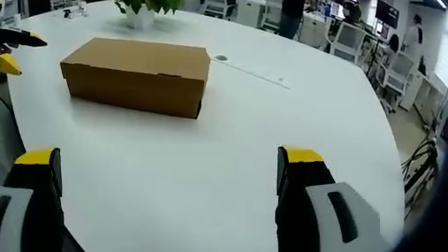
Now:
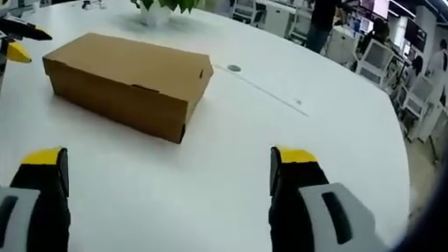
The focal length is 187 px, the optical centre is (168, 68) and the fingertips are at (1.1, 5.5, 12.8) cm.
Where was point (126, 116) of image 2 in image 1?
[148, 102]
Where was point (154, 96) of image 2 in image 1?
[176, 81]
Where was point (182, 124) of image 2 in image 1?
[198, 101]
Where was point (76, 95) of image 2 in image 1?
[93, 92]
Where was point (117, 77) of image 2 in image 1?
[141, 70]
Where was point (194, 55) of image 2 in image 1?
[194, 48]
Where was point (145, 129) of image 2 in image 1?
[163, 111]
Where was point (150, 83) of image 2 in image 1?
[170, 71]
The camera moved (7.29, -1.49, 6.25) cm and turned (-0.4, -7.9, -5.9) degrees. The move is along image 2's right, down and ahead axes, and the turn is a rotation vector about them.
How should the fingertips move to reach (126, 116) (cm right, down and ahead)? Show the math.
Match in image 1: (148, 102)
Lens distortion: small
With the camera's turn undone = (148, 102) rotated by (0.4, 7.9, 5.9) degrees = (171, 100)
Disparity in x = 171 − 126 = 45 px
Pixels from centre = 171 − 168 = 3 px
Depth = (focal length × move right − pixels from centre × move ahead) / disparity = (187 × 7.29 − 3 × 6.25) / 45 = (1363.23 − 18.75) / 45 = 1344.48 / 45 = 29.9 cm
Right of the camera ≈ -6.9 cm
Down from the camera ≈ 7.9 cm
Offset = (right, down, depth) − fingertips = (-6.9, 7.9, 29.9) − (1.1, 5.5, 12.8) = (-8.0, 2.4, 17.1) cm
Between the fingers? no
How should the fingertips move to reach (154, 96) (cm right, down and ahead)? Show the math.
Match in image 1: (176, 81)
Lens distortion: small
With the camera's turn undone = (176, 81) rotated by (0.4, 7.9, 5.9) degrees = (201, 82)
Disparity in x = 201 − 154 = 47 px
Pixels from centre = 201 − 168 = 33 px
Depth = (focal length × move right − pixels from centre × move ahead) / disparity = (187 × 7.29 − 33 × 6.25) / 47 = (1363.23 − 206.25) / 47 = 1156.98 / 47 = 24.6 cm
Right of the camera = (x − centre x) × depth / focal length = (154 − 168) × 24.6 / 187 = -1.8 cm
Down from the camera = (y − centre y) × depth / focal length = (96 − 68) × 24.6 / 187 = 3.7 cm
Offset = (right, down, depth) − fingertips = (-1.8, 3.7, 24.6) − (1.1, 5.5, 12.8) = (-2.9, -1.8, 11.8) cm
Between the fingers? no
